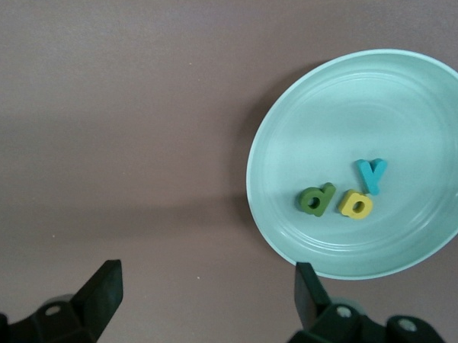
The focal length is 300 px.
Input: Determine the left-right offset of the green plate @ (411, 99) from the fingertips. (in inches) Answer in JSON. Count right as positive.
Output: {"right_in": 6.3}
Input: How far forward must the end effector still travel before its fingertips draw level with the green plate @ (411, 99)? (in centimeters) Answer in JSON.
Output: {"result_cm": 8.7}
